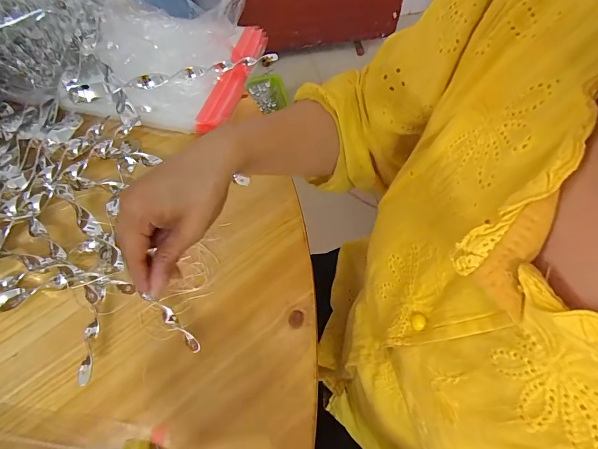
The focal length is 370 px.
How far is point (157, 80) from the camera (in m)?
0.514
